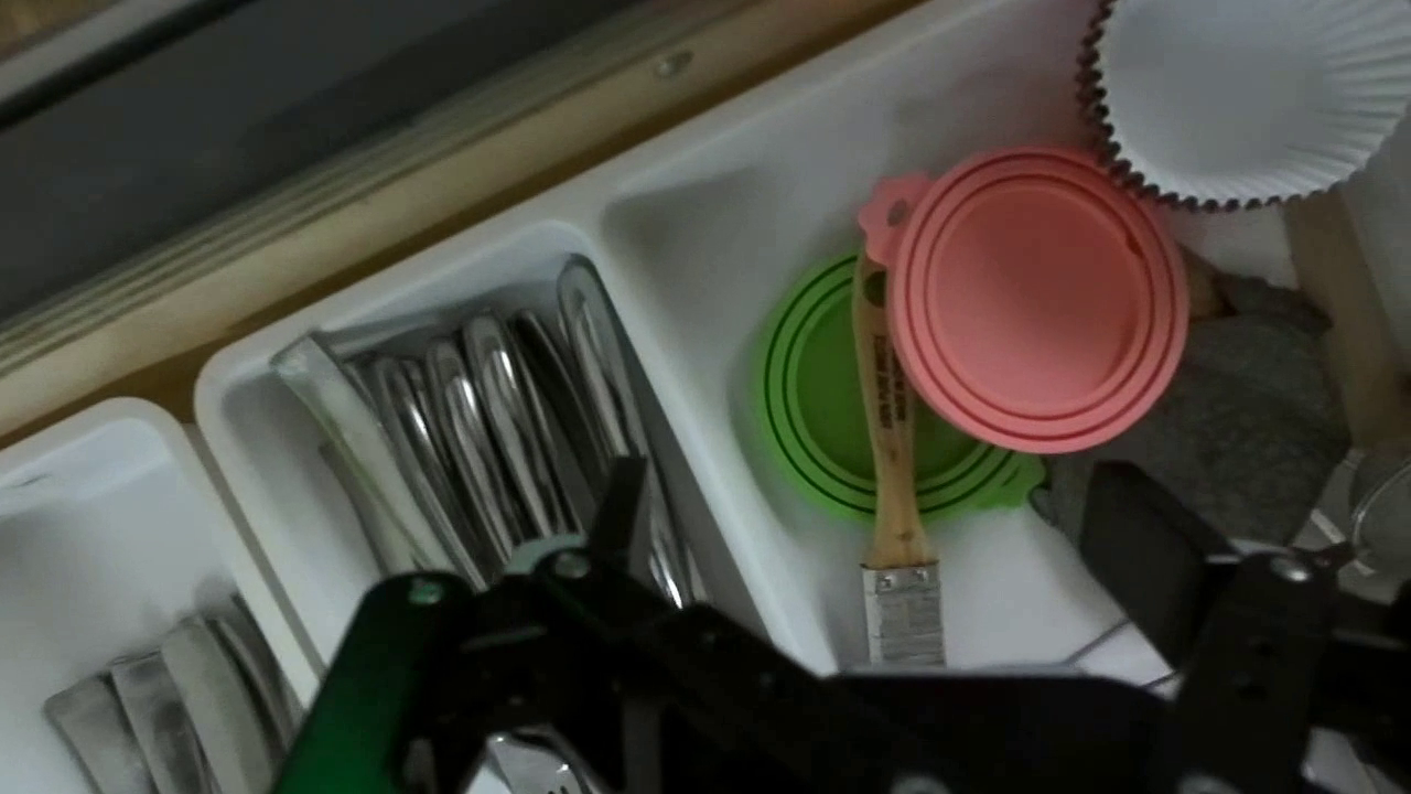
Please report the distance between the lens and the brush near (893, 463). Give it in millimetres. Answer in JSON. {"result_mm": 250}
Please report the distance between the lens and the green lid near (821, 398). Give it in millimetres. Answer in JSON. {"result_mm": 256}
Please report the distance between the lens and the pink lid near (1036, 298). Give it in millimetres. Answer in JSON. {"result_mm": 234}
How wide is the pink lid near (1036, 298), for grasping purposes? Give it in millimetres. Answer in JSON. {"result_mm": 87}
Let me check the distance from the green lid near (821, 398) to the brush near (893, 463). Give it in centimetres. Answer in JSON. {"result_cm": 3.0}
